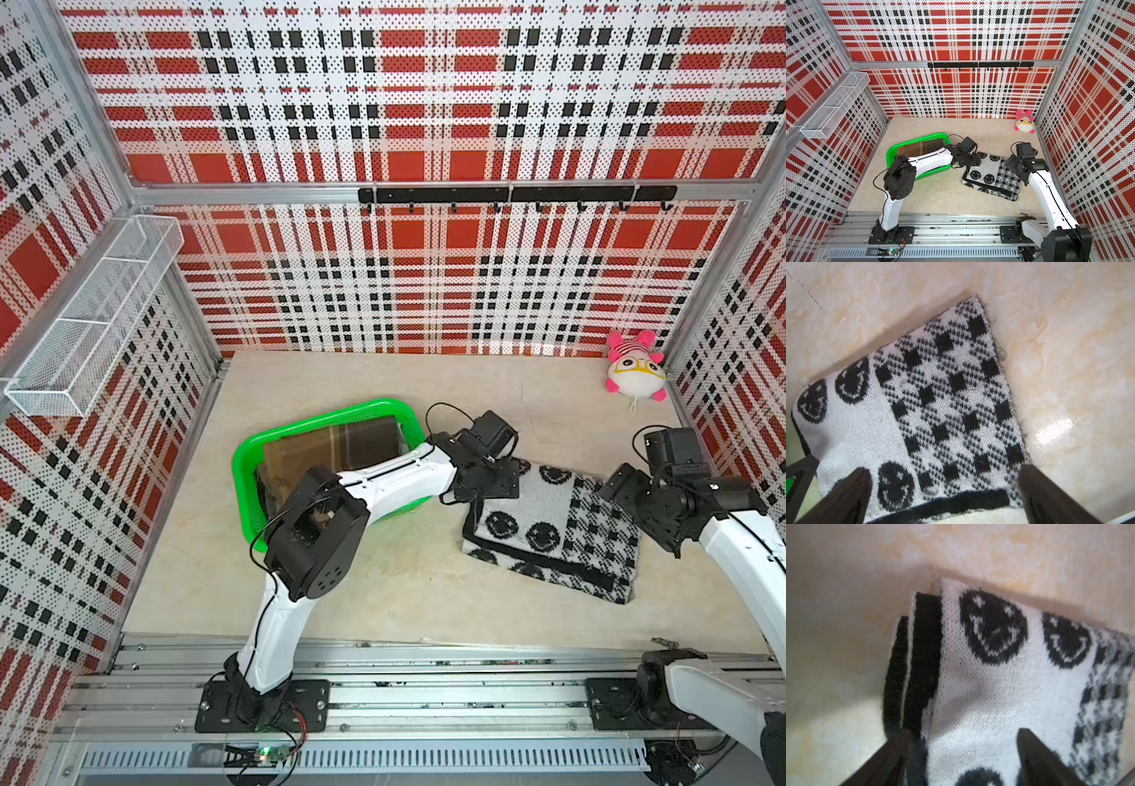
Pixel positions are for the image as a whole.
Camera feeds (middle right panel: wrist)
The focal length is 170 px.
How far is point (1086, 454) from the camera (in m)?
0.20
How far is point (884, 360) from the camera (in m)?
0.21
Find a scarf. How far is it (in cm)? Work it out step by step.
Pixel: (909, 404)
Edges: (882, 346), (939, 519)
Size in pixels = sqrt((939 - 882)**2 + (519 - 346)**2) = 182 px
Real size ~ 22.1 cm
Distance = focal length * real size / size in pixels = 170 * 22.1 / 182 = 20.6 cm
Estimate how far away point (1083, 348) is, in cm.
19.3
